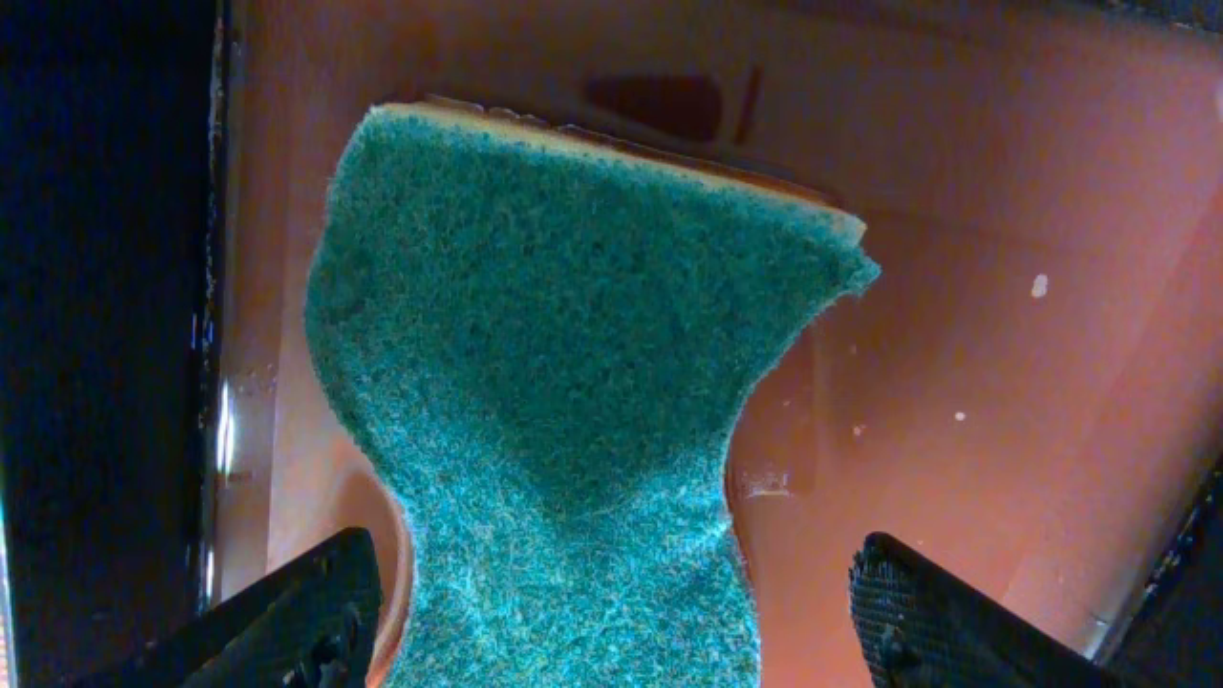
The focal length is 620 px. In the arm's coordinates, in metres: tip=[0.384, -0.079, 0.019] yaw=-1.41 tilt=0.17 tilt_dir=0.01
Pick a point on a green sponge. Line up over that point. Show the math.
Green sponge: pixel (576, 385)
Spot straight below the gripper: (610, 543)
Offset right in the image: about -0.006 m
Offset up in the image: about 0.027 m
Image right, in the arm's axes = (cos(yaw), sin(yaw)) = (cos(-1.41), sin(-1.41)) = (0.160, -0.987)
Image up, in the arm's axes = (-sin(yaw), cos(yaw)) = (0.987, 0.160)
Move = offset right * image right + offset up * image up = -0.006 * (0.160, -0.987) + 0.027 * (0.987, 0.160) = (0.026, 0.010) m
New position = tip + move = (0.384, -0.079) + (0.026, 0.010) = (0.410, -0.069) m
Length of the move = sqrt(0.026^2 + 0.010^2) = 0.028 m
Lined up to begin with (within 0.02 m)? 0.028 >= 0.02, so no
